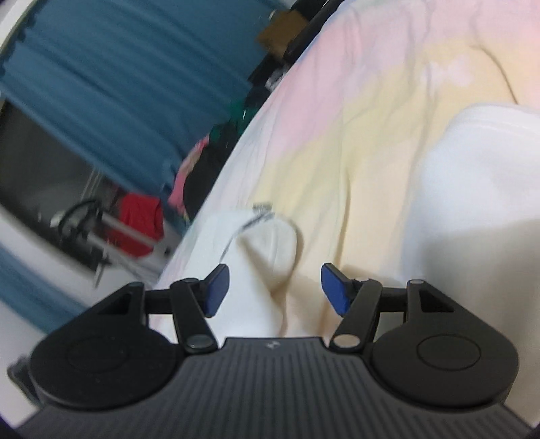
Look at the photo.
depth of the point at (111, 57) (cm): 115.6
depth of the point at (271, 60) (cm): 150.3
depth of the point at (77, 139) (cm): 119.8
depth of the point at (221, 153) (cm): 105.5
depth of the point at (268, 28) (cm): 125.1
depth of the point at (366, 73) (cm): 23.3
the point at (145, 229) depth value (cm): 123.8
